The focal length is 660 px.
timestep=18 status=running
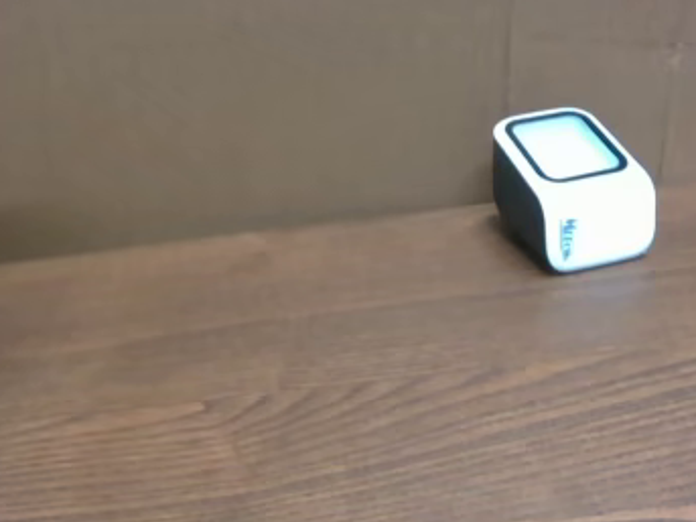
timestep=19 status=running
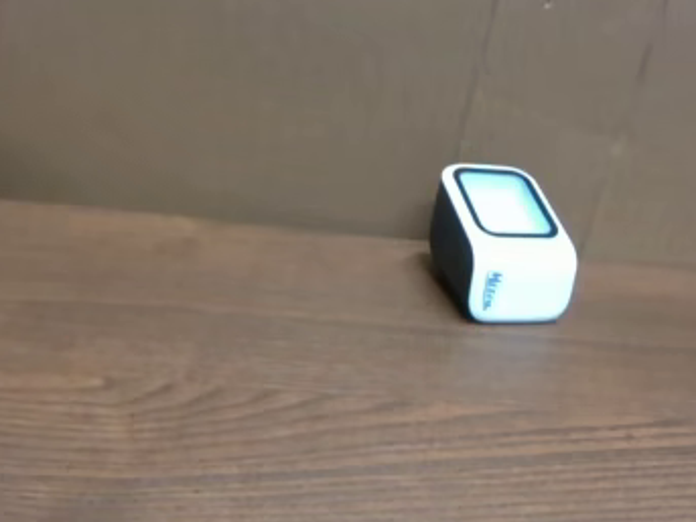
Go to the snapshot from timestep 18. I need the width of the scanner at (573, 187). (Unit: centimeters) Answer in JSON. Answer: {"estimate_cm": 11.5}
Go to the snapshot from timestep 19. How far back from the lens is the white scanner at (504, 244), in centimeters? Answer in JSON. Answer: {"estimate_cm": 49.4}
